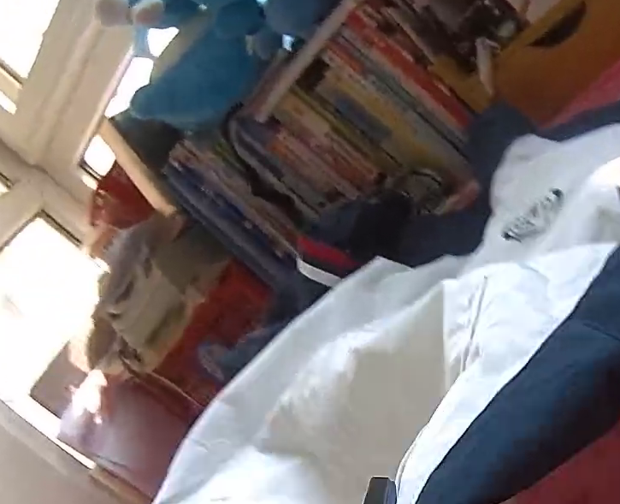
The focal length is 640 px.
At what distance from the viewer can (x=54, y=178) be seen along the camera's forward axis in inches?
48.06

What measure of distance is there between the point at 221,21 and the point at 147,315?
41.6 cm

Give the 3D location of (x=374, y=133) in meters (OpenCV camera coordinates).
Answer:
(0.074, -0.140, 0.749)

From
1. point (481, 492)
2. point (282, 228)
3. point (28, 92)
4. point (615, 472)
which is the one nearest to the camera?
point (481, 492)

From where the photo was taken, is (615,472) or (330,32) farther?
(330,32)

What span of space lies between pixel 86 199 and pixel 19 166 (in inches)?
6.29

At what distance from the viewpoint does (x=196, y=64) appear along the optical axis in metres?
0.746

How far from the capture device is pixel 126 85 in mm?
1054

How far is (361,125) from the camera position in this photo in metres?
0.749

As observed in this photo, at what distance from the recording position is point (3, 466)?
85.9 centimetres

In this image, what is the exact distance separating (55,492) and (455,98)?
788 millimetres

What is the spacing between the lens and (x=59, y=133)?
1.150m

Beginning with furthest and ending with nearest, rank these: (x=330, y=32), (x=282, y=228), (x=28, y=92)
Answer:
(x=28, y=92) > (x=282, y=228) > (x=330, y=32)

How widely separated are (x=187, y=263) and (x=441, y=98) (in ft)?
1.287

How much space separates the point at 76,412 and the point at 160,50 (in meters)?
0.579

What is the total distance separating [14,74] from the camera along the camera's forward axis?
3.779 ft

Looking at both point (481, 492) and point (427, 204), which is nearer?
point (481, 492)

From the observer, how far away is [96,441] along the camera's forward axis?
3.184ft

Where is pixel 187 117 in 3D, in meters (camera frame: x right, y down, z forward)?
(-0.156, -0.170, 0.790)

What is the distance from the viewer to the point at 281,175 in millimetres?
791

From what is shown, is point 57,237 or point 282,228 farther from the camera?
point 57,237

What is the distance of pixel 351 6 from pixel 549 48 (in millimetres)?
208

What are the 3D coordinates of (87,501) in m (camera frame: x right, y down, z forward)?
(-0.360, 0.370, 0.907)
